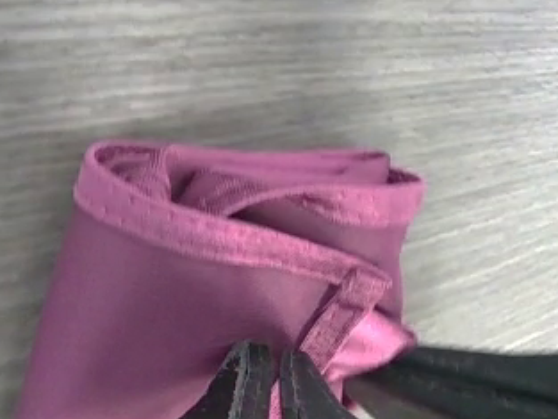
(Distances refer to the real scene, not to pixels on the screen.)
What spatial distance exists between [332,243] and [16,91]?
0.219ft

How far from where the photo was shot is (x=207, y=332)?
0.138m

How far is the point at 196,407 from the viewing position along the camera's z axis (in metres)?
0.105

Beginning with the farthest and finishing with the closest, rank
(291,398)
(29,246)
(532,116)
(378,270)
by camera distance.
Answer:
(532,116) → (378,270) → (29,246) → (291,398)

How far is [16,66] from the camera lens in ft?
0.399

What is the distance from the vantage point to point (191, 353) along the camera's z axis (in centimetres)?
13.8

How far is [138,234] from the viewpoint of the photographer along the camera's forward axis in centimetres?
12.5

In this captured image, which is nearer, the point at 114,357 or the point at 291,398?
the point at 291,398

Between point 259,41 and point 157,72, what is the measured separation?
0.024 m

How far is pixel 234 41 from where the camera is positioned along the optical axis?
0.145m

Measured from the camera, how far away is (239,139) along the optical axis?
153 mm

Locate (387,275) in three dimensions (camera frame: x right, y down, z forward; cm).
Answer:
(2.4, 1.5, 15.4)

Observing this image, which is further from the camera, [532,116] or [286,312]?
[532,116]

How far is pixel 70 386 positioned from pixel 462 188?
0.123 metres

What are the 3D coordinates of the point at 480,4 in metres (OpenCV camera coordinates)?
(0.052, -0.053, 0.185)

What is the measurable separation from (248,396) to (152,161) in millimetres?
49

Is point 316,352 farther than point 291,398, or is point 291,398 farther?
point 316,352

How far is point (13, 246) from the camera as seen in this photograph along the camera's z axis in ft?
0.426

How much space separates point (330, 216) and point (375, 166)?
20 mm

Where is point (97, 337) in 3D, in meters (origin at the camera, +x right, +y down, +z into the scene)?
(-0.034, 0.024, 0.130)

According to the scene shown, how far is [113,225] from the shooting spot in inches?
4.86

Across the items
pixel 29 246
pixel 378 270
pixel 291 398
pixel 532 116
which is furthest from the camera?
pixel 532 116

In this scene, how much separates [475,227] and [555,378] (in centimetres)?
8.1
